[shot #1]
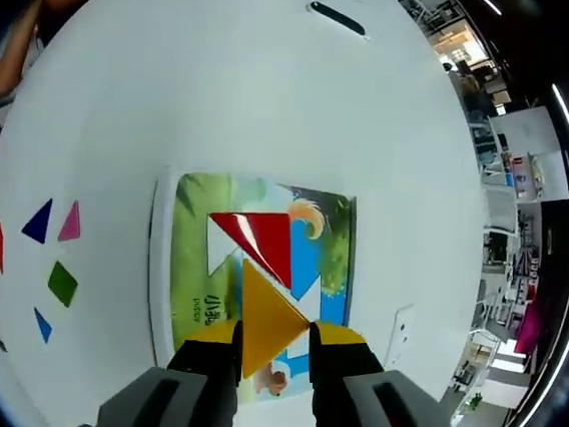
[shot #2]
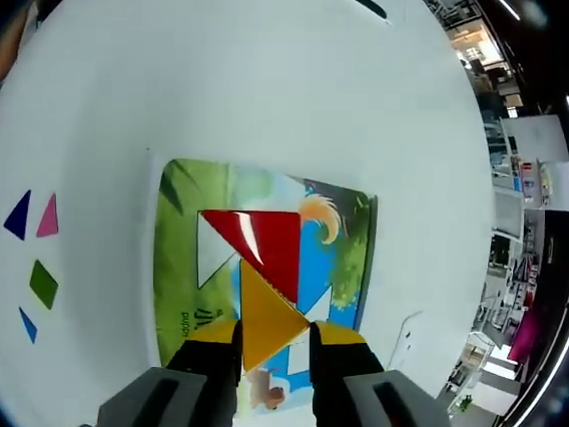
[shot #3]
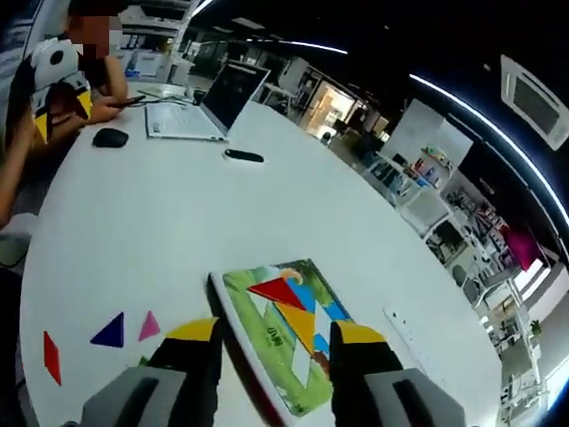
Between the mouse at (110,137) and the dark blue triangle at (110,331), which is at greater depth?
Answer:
mouse
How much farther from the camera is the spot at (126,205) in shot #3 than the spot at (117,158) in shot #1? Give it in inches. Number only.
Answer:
5.7
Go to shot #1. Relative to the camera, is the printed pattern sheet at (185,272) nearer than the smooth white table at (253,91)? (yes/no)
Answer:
Yes.
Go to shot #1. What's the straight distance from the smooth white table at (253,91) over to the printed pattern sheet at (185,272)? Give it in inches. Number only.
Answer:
7.0
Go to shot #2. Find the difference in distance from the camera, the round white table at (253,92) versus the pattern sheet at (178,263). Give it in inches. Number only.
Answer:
1.5
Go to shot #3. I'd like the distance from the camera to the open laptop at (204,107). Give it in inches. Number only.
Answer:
29.2
